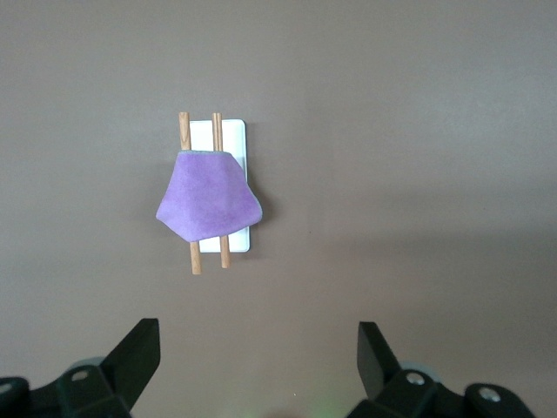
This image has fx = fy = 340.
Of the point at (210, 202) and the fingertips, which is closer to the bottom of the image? the fingertips
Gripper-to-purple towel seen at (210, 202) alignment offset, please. 3.8 inches left and 1.9 inches up
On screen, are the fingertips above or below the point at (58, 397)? above
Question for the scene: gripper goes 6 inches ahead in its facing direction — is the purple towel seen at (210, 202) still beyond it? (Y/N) Y
